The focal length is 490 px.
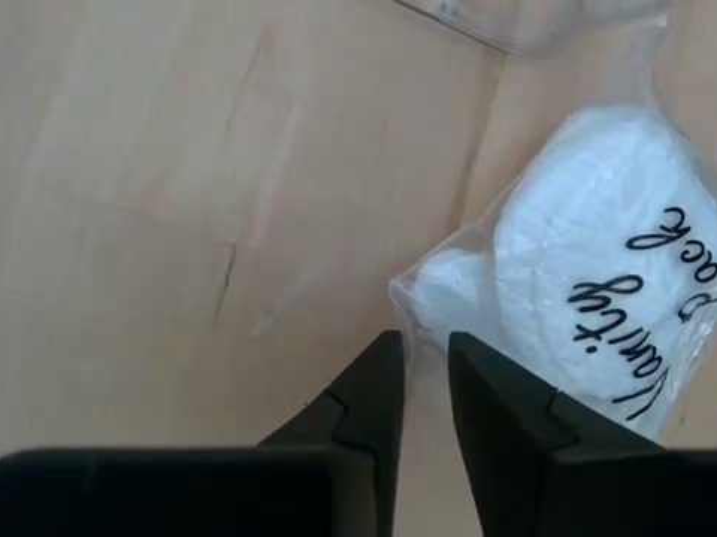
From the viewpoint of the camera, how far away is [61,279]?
98 millimetres

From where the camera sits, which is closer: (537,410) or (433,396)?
(537,410)

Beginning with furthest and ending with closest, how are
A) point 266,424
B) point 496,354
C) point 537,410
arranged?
1. point 266,424
2. point 496,354
3. point 537,410

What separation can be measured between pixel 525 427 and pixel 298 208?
7.0cm

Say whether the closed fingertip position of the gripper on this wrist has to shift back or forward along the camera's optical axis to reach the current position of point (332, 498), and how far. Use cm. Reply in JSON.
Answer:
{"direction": "back", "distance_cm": 7.3}

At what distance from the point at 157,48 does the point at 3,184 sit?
4.0cm

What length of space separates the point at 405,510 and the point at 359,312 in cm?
5.3

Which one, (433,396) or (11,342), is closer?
(11,342)

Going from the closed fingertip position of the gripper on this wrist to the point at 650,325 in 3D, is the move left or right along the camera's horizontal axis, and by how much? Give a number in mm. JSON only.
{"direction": "right", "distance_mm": 52}

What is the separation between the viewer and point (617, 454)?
0.06 m

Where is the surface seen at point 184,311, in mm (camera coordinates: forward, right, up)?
(105, -37, -9)

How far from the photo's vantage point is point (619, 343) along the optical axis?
10.7 cm

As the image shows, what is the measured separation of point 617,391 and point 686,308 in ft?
0.09

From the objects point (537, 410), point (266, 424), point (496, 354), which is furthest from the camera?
point (266, 424)

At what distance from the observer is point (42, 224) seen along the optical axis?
0.10m

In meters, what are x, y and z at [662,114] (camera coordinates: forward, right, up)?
(0.147, 0.096, 0.049)

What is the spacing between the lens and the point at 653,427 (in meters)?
0.12

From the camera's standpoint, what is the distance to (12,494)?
36 millimetres

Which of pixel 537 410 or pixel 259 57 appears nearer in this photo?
pixel 537 410

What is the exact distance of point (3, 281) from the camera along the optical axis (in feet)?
0.31

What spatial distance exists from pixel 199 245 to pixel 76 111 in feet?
0.11

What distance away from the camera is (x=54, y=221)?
9.7 cm

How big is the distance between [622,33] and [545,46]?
0.098ft

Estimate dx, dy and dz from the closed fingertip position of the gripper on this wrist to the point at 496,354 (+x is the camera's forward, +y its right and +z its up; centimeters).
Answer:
(-1.9, 1.0, 0.4)

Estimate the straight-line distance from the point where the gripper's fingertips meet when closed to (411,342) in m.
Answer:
0.01

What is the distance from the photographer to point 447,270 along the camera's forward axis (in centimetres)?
10.6

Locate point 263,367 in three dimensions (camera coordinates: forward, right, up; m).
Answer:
(0.111, -0.021, -0.023)
